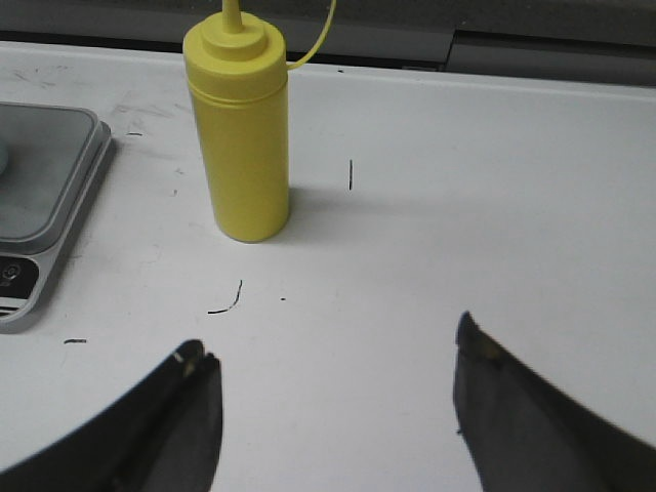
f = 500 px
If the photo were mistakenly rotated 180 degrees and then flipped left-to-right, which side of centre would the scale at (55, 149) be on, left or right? left
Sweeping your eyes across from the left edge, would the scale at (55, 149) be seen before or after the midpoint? before
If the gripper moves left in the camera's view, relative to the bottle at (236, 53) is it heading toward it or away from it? toward it
